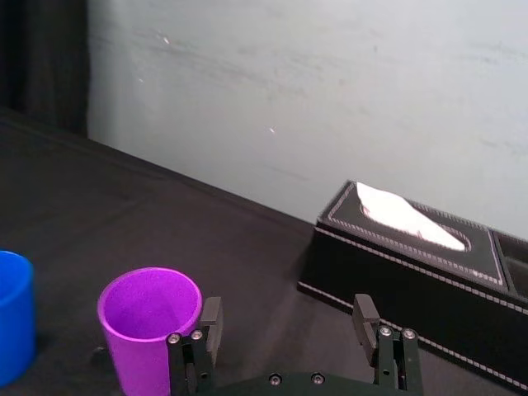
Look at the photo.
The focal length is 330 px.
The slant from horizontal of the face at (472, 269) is 2 deg.
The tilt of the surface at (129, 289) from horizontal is 85 deg.
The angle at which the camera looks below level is 28 deg.
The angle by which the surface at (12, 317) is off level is 83 deg.
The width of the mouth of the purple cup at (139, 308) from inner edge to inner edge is 6 cm.
